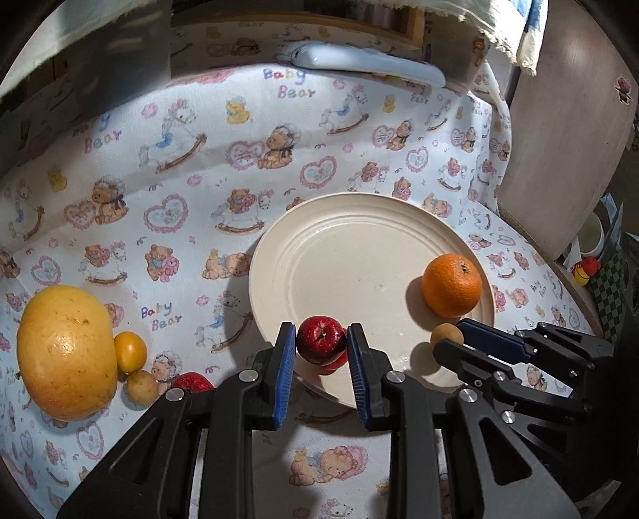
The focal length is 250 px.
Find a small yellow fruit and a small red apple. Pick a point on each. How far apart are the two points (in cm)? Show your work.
Small yellow fruit: pixel (130, 351), depth: about 12.2 cm
Small red apple: pixel (320, 339), depth: about 12.1 cm
Gap in the image plane: about 12.9 cm
Depth gap = 12.2 - 12.1 = 0.1 cm
Total distance = sqrt(gap in the image plane^2 + depth gap^2) = sqrt(12.9^2 + 0.1^2) = 12.9 cm
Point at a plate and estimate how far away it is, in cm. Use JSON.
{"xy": [360, 224], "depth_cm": 22.8}
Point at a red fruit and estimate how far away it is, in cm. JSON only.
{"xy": [192, 382], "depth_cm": 12.0}
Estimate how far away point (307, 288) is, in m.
0.186
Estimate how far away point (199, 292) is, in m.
0.183
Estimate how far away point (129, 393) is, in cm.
10.9
